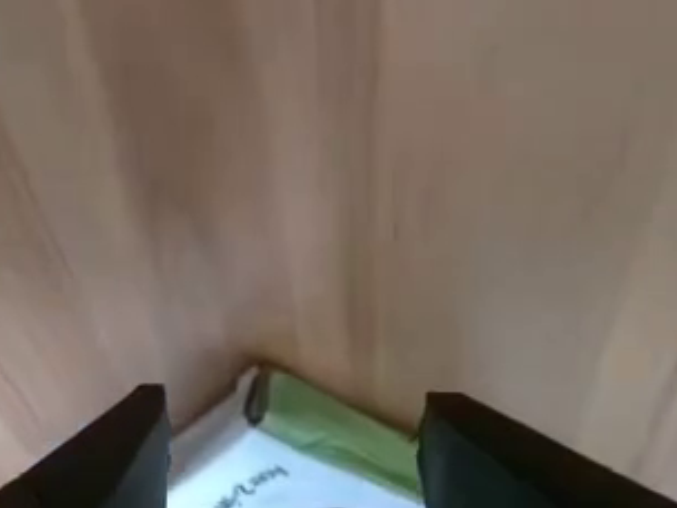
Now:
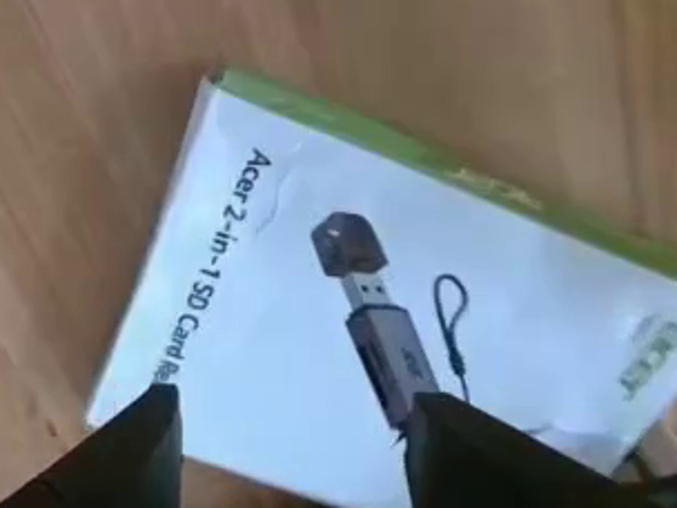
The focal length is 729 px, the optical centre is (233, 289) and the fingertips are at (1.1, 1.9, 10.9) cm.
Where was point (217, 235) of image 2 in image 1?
[223, 499]
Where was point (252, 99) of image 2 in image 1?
[284, 440]
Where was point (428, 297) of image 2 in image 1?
out of view
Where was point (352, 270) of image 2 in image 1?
out of view
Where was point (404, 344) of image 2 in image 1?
out of view
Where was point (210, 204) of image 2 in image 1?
[225, 482]
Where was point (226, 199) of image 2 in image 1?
[239, 481]
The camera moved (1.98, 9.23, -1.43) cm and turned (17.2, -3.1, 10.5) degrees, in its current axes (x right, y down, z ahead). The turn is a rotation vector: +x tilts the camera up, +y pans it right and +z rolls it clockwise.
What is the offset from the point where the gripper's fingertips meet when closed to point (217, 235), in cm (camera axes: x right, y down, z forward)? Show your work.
In image 1: (223, 499)
Lens distortion: small
Corrected for the turn = (223, 499) rotated by (-17.2, 3.1, -10.5) degrees = (330, 761)
Shift in y = 761 − 235 = 526 px
Pixels from centre = 761 − 289 = 472 px
Depth = (focal length × move down − pixels from centre × move ahead) ÷ shift = (729 × 9.23 − 472 × (-1.43)) ÷ 526 = (6728.67 − (-674.96)) ÷ 526 = 7403.63 ÷ 526 = 14.1 cm
Right of the camera = (x − centre x) × depth ÷ focal length = (217 − 233) × 14.1 ÷ 729 = -0.3 cm
Down from the camera = (y − centre y) × depth ÷ focal length = (235 − 289) × 14.1 ÷ 729 = -1.0 cm
Offset = (right, down, depth) − fingertips = (-0.3, -1.0, 14.1) − (1.1, 1.9, 10.9) = (-1.4, -2.9, 3.2) cm
Would the fingertips close on that exact spot? no
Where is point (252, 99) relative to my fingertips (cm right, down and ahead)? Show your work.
In image 1: (284, 440)
Lens distortion: small
Corrected for the turn = (284, 440) rotated by (-17.2, 3.1, -10.5) degrees = (384, 674)
Shift in y = 674 − 99 = 575 px
Pixels from centre = 674 − 289 = 385 px
Depth = (focal length × move down − pixels from centre × move ahead) ÷ shift = (729 × 9.23 − 385 × (-1.43)) ÷ 575 = (6728.67 − (-550.55)) ÷ 575 = 7279.22 ÷ 575 = 12.7 cm
Right of the camera = (x − centre x) × depth ÷ focal length = (252 − 233) × 12.7 ÷ 729 = 0.3 cm
Down from the camera = (y − centre y) × depth ÷ focal length = (99 − 289) × 12.7 ÷ 729 = -3.3 cm
Offset = (right, down, depth) − fingertips = (0.3, -3.3, 12.7) − (1.1, 1.9, 10.9) = (-0.8, -5.2, 1.8) cm
Would the fingertips close on that exact spot? no
